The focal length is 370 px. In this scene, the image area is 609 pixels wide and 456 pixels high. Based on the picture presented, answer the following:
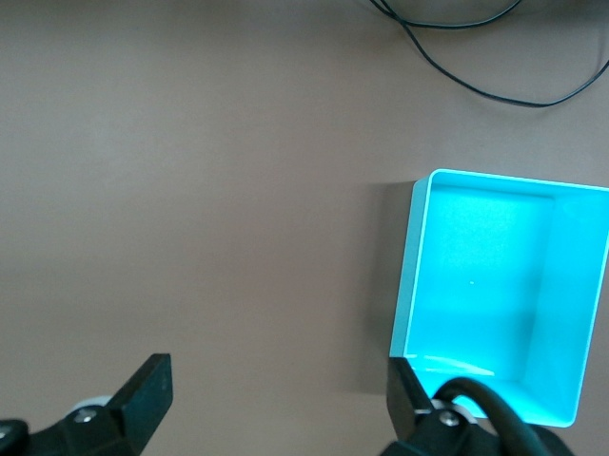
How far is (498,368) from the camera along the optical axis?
1.910 ft

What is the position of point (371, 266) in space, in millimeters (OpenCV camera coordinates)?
(100, 57, 569)

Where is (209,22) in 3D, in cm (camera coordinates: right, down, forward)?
(-14.2, -30.5, 53.7)

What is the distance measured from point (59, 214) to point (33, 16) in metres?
0.291

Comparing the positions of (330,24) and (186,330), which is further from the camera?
(186,330)

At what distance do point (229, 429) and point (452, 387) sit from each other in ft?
1.871

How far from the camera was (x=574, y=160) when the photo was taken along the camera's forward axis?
55.5 cm

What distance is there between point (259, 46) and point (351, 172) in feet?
0.757

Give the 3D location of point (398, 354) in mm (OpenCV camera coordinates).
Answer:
(129, 177, 517)

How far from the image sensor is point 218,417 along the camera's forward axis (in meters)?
0.591

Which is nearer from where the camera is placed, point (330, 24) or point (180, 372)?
point (330, 24)

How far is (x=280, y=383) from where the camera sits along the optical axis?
1.922 ft

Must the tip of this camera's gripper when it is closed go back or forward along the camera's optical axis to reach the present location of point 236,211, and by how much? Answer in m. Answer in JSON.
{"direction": "forward", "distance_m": 0.398}

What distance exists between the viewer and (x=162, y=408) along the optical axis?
0.463ft

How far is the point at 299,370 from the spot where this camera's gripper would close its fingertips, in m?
0.451

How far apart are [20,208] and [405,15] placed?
65.1 cm

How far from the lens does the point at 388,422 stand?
1.942 feet

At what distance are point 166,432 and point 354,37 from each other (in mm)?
685

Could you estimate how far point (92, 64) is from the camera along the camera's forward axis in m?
0.542

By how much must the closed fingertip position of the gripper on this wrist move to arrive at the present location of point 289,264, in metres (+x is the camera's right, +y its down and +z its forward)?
(-0.015, -0.006, 0.405)

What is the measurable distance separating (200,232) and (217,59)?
0.850ft

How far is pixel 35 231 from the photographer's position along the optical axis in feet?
1.851

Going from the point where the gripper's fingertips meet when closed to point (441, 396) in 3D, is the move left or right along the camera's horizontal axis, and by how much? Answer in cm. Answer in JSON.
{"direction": "right", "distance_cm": 5.7}

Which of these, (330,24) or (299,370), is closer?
(330,24)

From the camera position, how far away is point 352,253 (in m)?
0.567
